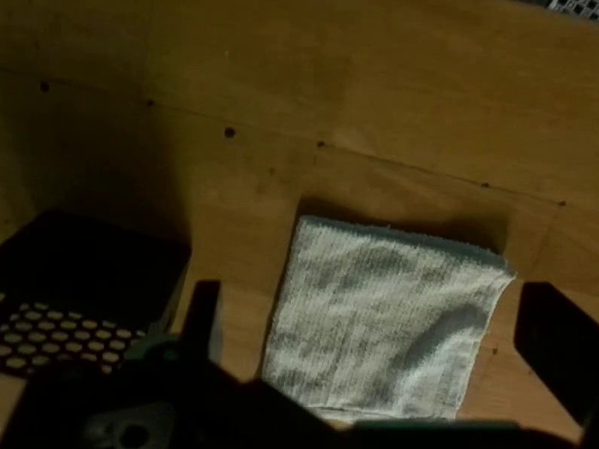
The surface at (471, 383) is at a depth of 55.0 centimeters.
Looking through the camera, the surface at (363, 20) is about 43.1 centimeters away.
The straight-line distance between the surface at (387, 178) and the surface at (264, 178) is 10.6 centimeters.
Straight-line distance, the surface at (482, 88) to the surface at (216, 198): 23.8 centimeters.
